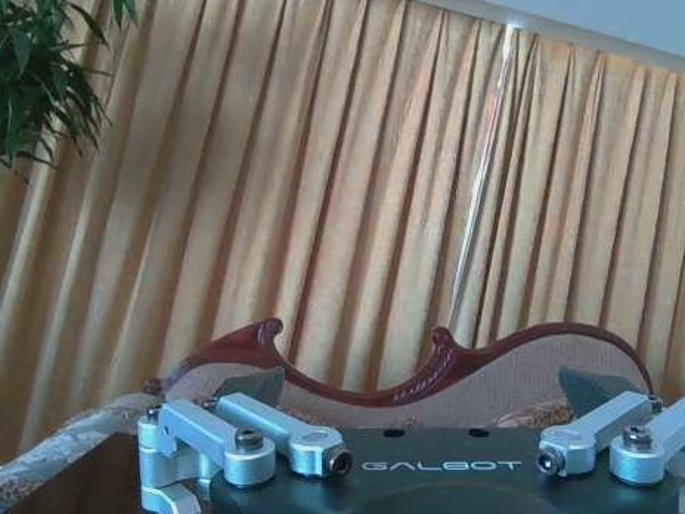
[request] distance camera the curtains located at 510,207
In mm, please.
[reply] 2547 mm
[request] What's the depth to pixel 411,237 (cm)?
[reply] 250.0 cm
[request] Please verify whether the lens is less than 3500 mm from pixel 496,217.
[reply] yep
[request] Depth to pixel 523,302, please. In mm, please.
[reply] 2565 mm
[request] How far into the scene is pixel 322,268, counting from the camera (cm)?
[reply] 247.3 cm
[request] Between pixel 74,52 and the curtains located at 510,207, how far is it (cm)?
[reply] 191.9 cm
